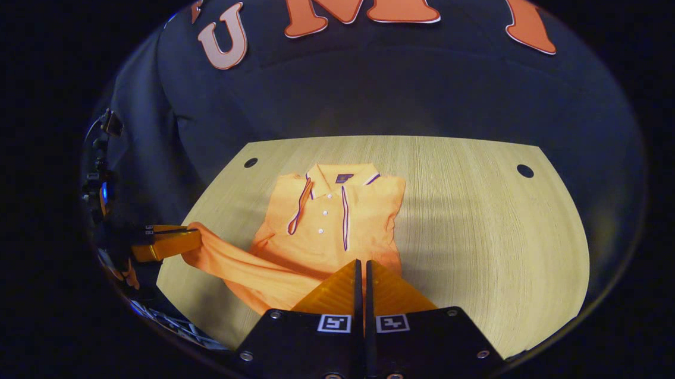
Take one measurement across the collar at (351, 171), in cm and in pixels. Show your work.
True size ~ 14.3 cm
Opposite edges: (313, 181), (373, 166)
Size in the image = sqrt((373 - 313)**2 + (181 - 166)**2) = 62 px
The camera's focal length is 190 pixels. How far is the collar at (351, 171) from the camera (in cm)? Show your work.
Distance = focal length * true size / size in the image = 190 * 14.3 / 62 = 43.8 cm
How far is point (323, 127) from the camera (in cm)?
57.6
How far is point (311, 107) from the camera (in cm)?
51.1
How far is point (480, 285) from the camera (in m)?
0.211
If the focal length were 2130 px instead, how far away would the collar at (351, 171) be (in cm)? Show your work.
Distance = focal length * true size / size in the image = 2130 * 14.3 / 62 = 491.3 cm
